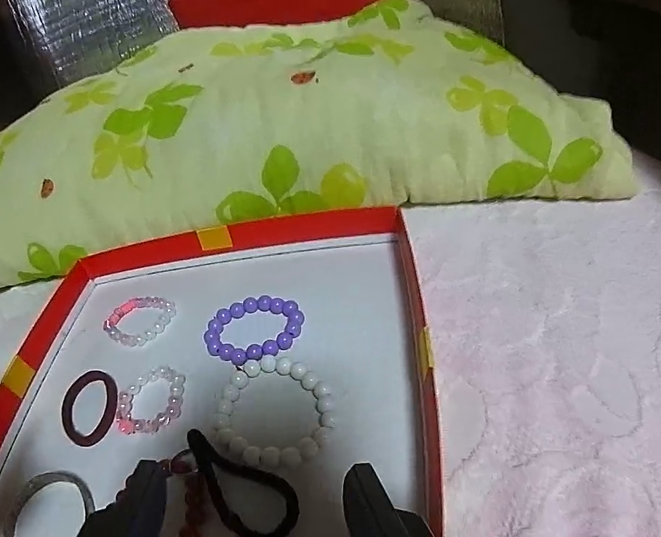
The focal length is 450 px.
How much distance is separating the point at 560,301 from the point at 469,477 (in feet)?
0.465

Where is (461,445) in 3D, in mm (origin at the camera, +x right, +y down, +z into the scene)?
(66, 82, 199)

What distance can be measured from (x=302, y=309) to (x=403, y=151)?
151mm

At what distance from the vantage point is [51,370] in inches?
10.66

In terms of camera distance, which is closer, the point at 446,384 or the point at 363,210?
the point at 446,384

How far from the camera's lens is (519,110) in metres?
0.332

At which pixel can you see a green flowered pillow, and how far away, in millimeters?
[265,133], 341 millimeters

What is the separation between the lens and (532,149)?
0.328 m

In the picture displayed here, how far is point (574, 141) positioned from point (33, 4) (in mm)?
1025

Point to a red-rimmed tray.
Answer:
[422, 394]

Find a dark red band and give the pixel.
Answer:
[89, 407]

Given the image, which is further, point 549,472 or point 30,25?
point 30,25

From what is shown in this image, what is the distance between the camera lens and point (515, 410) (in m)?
0.211

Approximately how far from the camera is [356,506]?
9.7cm

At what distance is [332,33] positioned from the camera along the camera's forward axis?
56.4cm

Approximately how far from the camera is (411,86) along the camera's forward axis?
1.117ft

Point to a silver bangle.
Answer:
(47, 511)

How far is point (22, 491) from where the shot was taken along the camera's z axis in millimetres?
192

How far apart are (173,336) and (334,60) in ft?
0.868

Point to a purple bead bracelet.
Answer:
(254, 328)

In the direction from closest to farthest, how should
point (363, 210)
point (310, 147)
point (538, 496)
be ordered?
point (538, 496) < point (363, 210) < point (310, 147)

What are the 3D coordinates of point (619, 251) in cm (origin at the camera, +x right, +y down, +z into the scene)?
(23.0, -2.5, 30.2)

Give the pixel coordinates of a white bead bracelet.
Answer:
[273,413]
